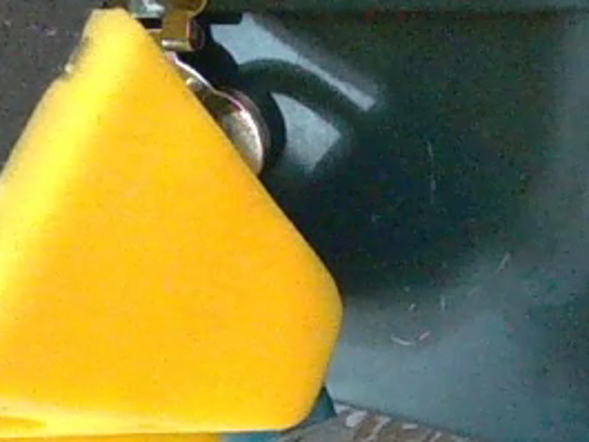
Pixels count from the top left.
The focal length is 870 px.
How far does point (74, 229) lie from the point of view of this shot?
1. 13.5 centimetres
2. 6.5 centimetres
2. 6.5 centimetres
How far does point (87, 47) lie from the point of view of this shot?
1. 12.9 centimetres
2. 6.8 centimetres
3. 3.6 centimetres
2. 6.8 centimetres
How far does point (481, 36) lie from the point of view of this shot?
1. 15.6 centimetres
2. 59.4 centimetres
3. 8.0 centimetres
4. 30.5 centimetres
3. 8.0 centimetres
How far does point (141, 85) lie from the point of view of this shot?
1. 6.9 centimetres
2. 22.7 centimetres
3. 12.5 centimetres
1. 6.9 centimetres
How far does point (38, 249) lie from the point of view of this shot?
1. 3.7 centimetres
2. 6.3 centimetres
2. 6.3 centimetres
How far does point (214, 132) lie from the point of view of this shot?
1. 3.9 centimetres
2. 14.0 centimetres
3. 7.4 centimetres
3. 7.4 centimetres
